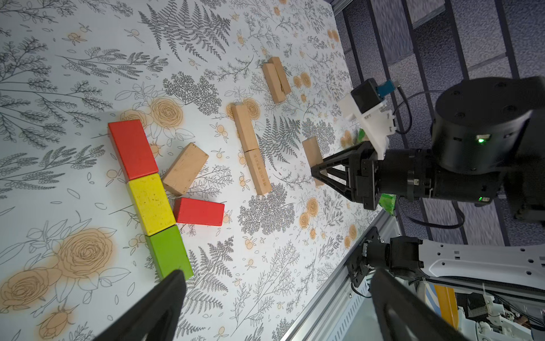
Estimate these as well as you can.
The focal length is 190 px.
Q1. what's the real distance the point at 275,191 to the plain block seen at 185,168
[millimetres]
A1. That's roughly 177 mm.

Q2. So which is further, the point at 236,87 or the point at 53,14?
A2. That would be the point at 236,87.

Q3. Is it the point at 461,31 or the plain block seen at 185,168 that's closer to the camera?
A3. The closer one is the plain block seen at 185,168.

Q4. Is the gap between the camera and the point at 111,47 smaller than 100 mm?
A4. no

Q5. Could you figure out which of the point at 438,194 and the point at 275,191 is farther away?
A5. My answer is the point at 275,191.

